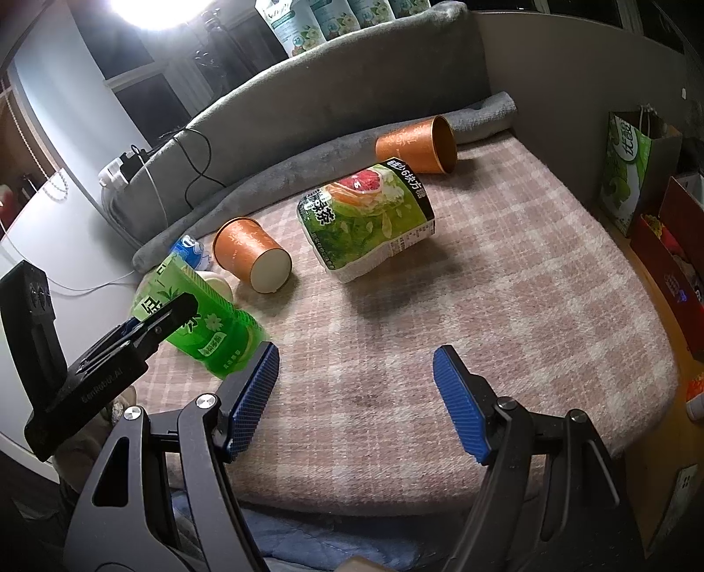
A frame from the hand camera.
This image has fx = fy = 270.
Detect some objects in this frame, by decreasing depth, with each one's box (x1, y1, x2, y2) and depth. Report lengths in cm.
- blue plastic packet: [170, 235, 212, 271]; 34.8 cm
- orange paper cup: [213, 217, 292, 293]; 26.2 cm
- orange paper cup: [375, 116, 457, 174]; 25.2 cm
- green snack cup: [297, 158, 435, 282]; 19.4 cm
- green snack cup: [132, 254, 267, 379]; 18.7 cm

